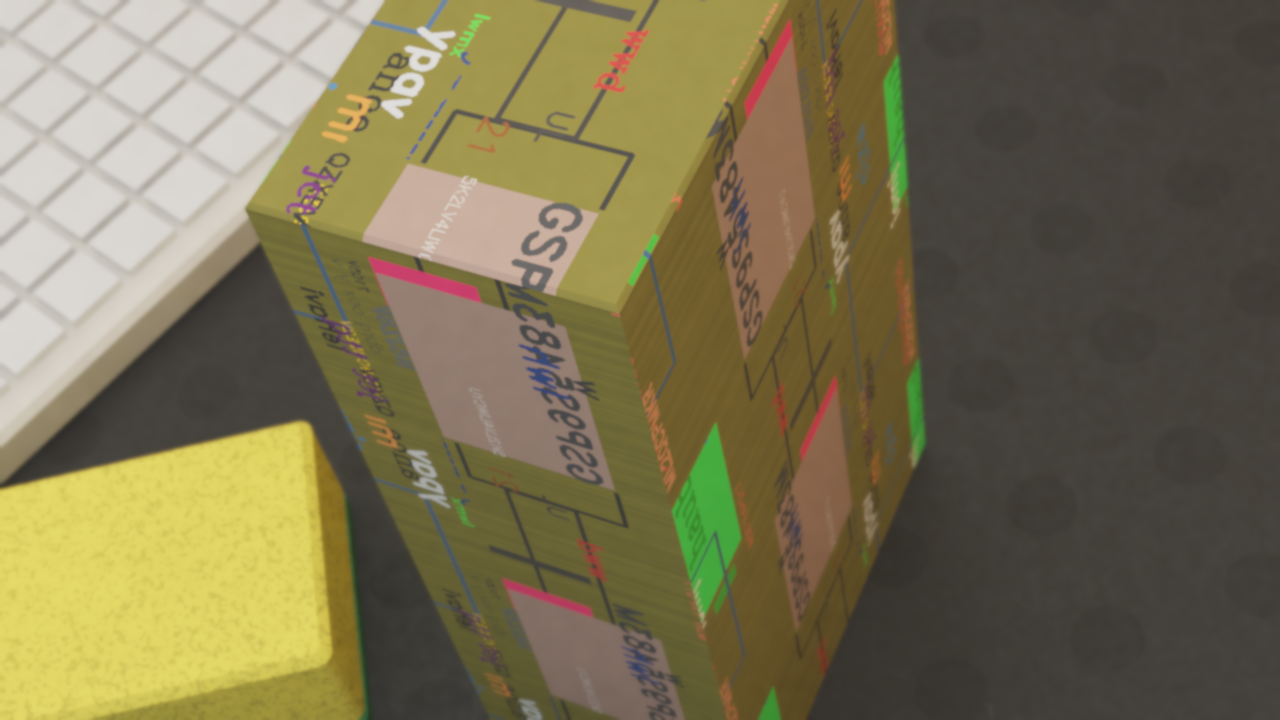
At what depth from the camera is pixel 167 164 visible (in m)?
0.539

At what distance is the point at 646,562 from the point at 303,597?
118 mm

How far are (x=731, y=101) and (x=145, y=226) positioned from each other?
26.8 centimetres

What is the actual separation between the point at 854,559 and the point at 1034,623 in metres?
0.042

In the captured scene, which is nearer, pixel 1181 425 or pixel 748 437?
pixel 748 437

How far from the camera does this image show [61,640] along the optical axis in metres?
0.435

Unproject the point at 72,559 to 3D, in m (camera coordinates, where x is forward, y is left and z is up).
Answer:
(0.446, 0.123, -0.043)

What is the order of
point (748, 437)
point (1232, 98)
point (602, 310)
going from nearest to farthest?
point (602, 310)
point (748, 437)
point (1232, 98)

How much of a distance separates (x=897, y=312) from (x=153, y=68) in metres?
0.242

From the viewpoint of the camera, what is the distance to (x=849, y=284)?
379mm

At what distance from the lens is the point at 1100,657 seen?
17.20 inches

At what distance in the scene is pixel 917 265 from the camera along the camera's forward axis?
50.3cm

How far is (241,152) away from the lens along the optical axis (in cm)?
53.6

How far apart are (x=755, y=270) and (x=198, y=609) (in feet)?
0.553

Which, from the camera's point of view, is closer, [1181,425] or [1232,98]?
[1181,425]

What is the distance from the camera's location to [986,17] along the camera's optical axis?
54.7cm

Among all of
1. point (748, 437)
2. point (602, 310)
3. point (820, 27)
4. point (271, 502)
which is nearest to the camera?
point (602, 310)

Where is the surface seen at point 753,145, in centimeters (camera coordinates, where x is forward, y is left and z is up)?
(31.0, -1.7, 3.2)

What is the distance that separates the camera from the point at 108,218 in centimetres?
53.1

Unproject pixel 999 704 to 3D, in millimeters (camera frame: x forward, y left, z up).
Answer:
(434, -76, -73)

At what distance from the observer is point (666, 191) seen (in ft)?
0.947

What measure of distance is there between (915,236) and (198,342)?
183 millimetres
